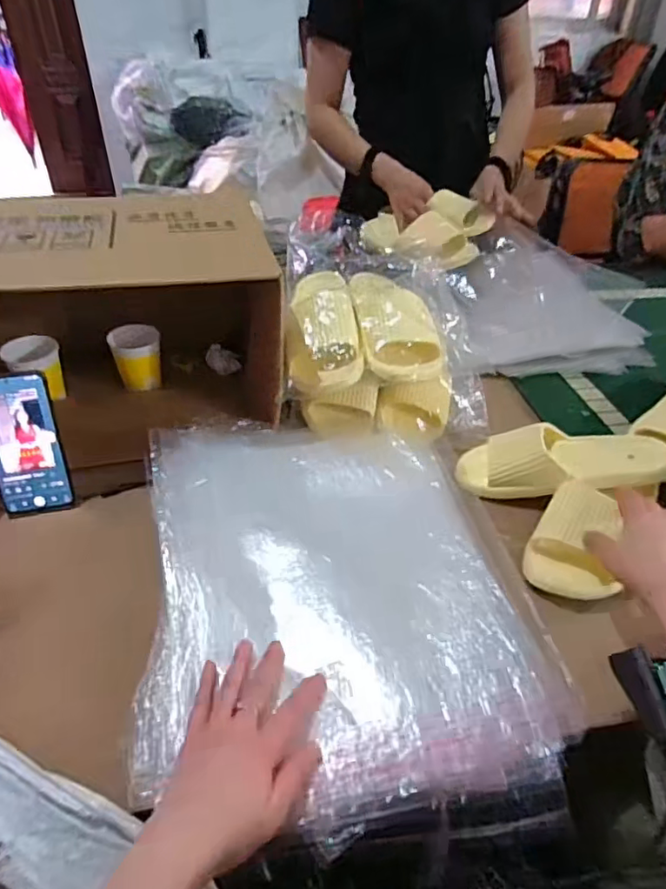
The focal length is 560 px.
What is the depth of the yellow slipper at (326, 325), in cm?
75.3
